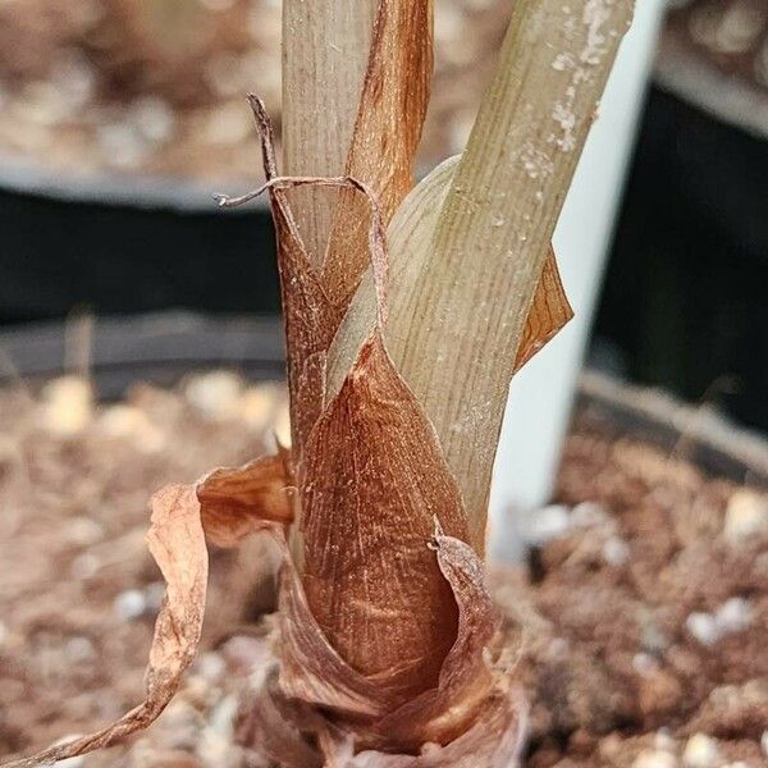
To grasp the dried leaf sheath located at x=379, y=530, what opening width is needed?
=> 1.6 centimetres
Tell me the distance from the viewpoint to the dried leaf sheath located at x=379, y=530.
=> 16.4 centimetres
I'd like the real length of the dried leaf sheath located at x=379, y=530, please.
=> 3.5 centimetres
